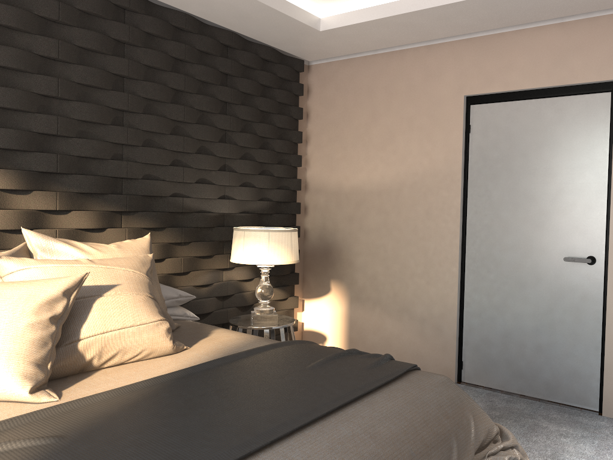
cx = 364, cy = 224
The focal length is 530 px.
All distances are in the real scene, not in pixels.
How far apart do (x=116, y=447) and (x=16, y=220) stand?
1.81 metres

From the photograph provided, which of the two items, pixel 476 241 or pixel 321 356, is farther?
pixel 476 241

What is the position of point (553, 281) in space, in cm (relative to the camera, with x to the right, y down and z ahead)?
(126, 38, 351)

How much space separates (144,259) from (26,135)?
0.99 m

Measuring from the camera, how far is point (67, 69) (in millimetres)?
2840

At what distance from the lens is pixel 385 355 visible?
2275 mm

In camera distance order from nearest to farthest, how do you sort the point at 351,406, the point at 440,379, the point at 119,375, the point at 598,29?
the point at 351,406 < the point at 119,375 < the point at 440,379 < the point at 598,29

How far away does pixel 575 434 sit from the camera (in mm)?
3003

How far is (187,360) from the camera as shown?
6.93 ft

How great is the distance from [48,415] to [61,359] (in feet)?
1.26

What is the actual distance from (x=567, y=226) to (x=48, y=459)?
10.1 ft

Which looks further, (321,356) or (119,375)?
(321,356)

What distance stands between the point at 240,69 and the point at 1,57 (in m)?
1.60

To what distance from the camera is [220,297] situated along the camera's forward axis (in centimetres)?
381

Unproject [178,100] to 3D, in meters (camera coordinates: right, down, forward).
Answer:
(-1.22, -0.81, 3.45)

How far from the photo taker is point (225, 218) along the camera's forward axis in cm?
383

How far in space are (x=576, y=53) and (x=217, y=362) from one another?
2860mm

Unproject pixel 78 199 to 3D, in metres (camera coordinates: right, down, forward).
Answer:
(-1.58, -0.14, 2.91)

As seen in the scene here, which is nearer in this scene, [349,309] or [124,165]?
[124,165]

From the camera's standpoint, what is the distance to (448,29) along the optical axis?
3.62 metres

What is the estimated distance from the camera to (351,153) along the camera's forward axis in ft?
14.3

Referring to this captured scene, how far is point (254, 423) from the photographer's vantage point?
4.95 feet

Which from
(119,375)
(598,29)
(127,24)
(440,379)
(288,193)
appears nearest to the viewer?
(119,375)
